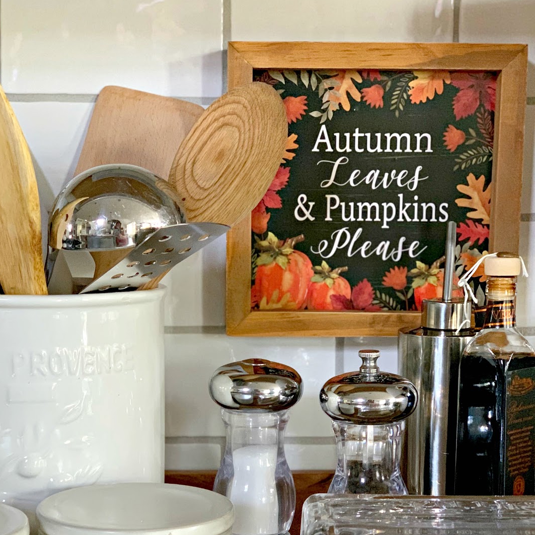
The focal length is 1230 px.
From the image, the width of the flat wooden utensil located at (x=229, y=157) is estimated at 0.06 metres.
